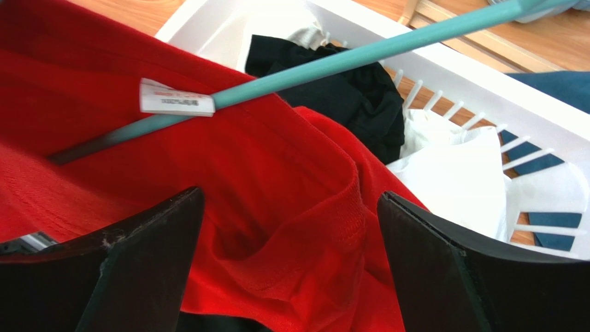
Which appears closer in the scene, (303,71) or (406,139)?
(303,71)

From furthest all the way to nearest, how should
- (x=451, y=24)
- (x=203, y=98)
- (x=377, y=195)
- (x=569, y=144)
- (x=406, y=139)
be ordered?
(x=406, y=139), (x=569, y=144), (x=377, y=195), (x=203, y=98), (x=451, y=24)

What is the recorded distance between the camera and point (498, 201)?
10.42 inches

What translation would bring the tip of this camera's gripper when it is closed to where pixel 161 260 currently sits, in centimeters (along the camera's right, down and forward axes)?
(-4.5, 1.6, -4.6)

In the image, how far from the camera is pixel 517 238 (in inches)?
12.13

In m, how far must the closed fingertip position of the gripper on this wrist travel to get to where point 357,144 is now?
0.063

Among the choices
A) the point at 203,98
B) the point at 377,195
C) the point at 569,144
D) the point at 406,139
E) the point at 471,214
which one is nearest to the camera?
the point at 203,98

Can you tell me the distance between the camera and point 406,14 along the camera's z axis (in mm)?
377

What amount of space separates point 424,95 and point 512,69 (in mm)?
158

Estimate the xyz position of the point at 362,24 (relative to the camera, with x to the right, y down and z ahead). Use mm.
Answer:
(62, -123, 258)

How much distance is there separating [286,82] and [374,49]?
0.033 m

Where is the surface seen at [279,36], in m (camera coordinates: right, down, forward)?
(-0.012, -0.126, 0.291)

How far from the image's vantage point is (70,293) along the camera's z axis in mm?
62

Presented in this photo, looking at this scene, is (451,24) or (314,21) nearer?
(451,24)

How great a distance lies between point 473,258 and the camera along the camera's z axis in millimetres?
71

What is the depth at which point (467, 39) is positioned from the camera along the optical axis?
0.363 m

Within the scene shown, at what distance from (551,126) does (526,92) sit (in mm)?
32

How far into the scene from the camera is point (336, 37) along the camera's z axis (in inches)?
11.46

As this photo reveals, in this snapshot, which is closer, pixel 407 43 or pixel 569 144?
pixel 407 43

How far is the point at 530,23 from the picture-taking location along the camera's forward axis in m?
0.380

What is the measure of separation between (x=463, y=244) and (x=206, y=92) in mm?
104

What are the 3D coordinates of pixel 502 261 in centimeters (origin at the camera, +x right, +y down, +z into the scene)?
(4.4, 2.0, 6.2)

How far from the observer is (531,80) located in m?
0.338

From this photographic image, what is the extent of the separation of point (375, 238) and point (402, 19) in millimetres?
331

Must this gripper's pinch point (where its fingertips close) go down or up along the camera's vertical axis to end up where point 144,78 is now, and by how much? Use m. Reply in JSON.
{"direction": "up", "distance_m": 0.052}

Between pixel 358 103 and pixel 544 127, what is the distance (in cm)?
14.6

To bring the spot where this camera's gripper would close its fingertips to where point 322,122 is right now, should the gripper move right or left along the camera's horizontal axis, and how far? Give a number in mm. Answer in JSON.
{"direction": "right", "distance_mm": 21}
